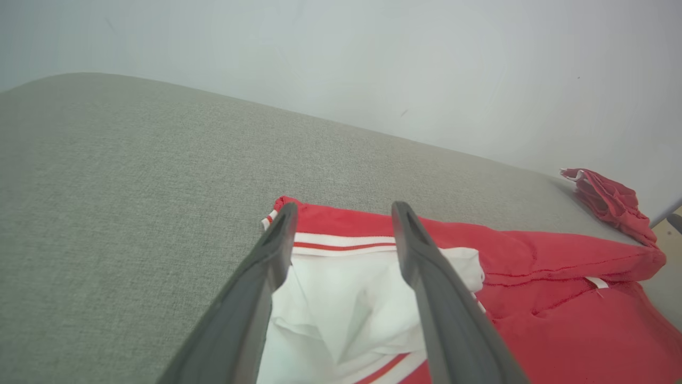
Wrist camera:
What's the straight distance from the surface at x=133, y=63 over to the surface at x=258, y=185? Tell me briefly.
Approximately 18.4 inches.
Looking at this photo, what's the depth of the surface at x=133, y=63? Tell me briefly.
Somewhere near 18.6 inches.
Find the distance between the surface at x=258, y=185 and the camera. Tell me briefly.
Close to 9.4 inches.
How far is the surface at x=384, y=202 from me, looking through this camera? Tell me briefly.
About 10.7 inches.
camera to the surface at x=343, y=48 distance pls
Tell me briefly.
Roughly 19.9 inches from the viewpoint.
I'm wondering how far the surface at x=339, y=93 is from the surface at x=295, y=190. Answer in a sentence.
I get 15.3 inches.
